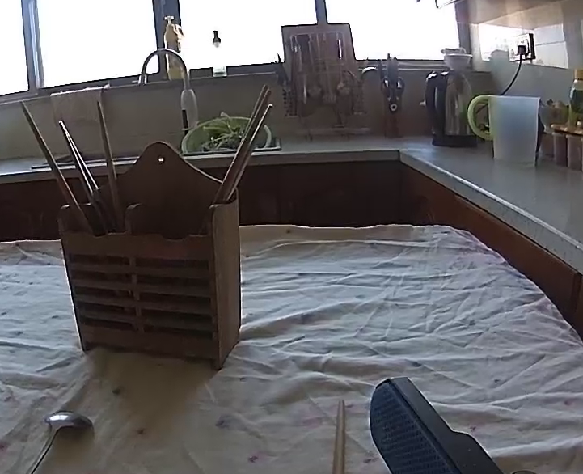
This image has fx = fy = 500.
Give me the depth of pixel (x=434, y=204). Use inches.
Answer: 44.1in
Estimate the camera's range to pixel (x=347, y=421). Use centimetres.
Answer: 34.0cm
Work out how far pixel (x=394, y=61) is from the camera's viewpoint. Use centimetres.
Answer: 169.8cm
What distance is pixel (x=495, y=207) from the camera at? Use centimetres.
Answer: 77.5cm
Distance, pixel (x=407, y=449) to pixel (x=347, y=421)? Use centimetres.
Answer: 25.9cm
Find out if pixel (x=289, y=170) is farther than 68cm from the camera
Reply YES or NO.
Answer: YES
